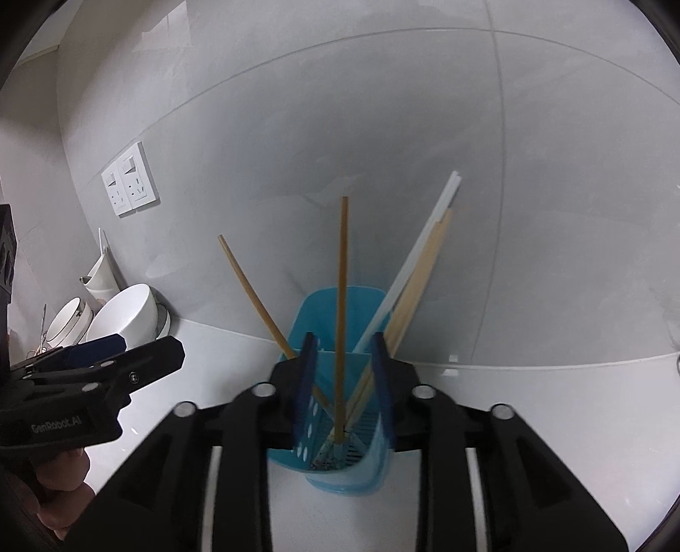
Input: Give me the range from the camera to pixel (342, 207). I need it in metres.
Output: 0.206 metres
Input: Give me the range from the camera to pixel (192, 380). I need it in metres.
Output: 0.333 metres
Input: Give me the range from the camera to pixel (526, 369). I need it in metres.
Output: 0.250 metres
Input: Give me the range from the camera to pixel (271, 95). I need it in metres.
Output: 0.170 metres
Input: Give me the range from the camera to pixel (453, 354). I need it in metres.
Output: 0.274 metres
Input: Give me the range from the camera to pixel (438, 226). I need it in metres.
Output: 0.160 metres
